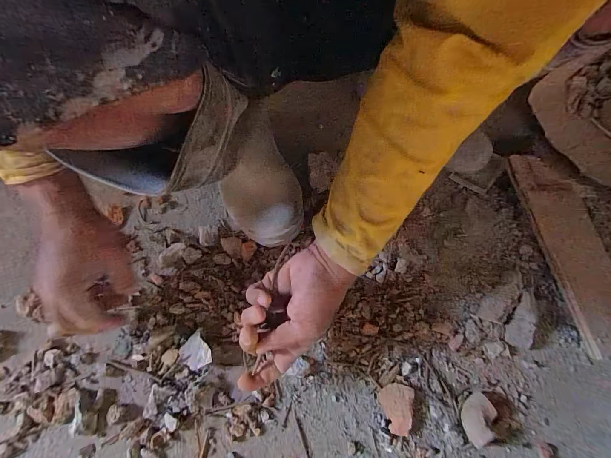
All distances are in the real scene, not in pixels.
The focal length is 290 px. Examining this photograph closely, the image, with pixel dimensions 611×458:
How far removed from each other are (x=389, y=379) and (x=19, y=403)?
42.1 centimetres

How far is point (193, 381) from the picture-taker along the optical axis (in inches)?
13.41

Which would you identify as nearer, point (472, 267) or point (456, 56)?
point (456, 56)

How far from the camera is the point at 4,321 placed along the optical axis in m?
0.365

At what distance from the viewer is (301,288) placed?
282 mm

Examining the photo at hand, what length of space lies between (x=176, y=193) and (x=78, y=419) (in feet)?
0.972

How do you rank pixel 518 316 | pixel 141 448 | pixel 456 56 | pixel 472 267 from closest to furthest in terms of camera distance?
pixel 456 56 → pixel 141 448 → pixel 518 316 → pixel 472 267

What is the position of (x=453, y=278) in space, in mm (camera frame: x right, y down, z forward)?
(202, 67, 402)

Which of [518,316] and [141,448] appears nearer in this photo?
[141,448]

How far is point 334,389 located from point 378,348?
72 millimetres

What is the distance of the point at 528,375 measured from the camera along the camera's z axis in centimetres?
36.2

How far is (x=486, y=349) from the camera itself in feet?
1.207

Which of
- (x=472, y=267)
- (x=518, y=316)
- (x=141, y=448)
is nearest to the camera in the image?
(x=141, y=448)

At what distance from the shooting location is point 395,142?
240 millimetres

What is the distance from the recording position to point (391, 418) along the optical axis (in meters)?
0.336

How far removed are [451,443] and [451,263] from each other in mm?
213

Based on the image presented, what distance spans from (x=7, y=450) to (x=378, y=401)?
1.340 ft

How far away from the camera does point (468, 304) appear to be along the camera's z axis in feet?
1.253

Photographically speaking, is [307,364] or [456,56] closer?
[456,56]

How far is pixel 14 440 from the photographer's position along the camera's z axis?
0.320m

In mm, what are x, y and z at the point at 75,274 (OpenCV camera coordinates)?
(-214, 43, 274)

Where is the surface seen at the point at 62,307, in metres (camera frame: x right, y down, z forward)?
(-0.237, 0.076, 0.287)

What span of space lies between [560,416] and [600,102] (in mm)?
551
